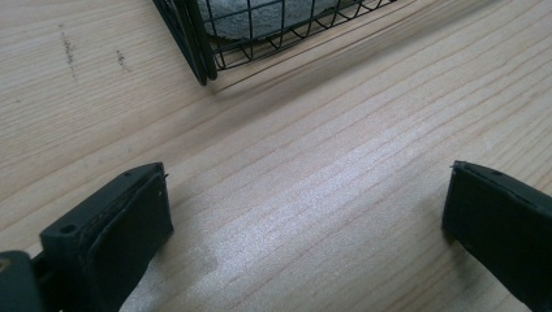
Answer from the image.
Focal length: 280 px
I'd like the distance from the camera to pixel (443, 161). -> 0.109m.
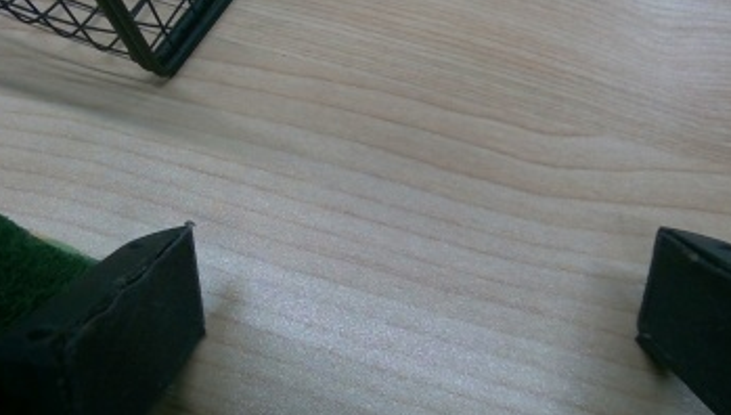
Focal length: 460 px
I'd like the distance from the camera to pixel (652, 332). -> 0.087m.
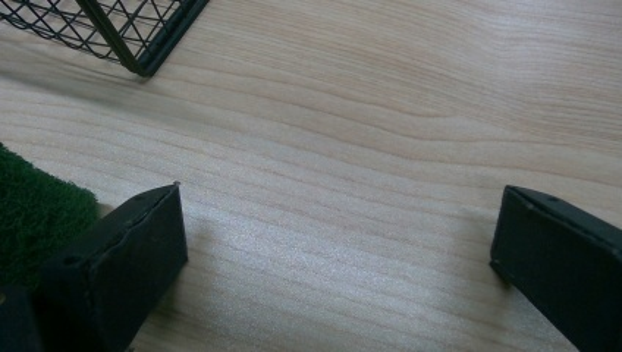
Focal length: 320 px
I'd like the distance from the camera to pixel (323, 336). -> 0.086m.
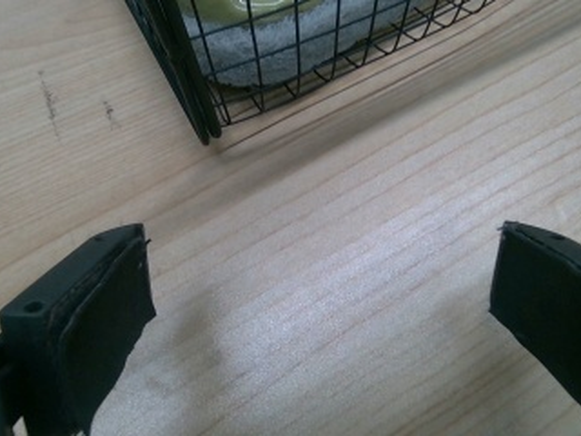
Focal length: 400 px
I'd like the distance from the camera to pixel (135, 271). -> 0.083m.
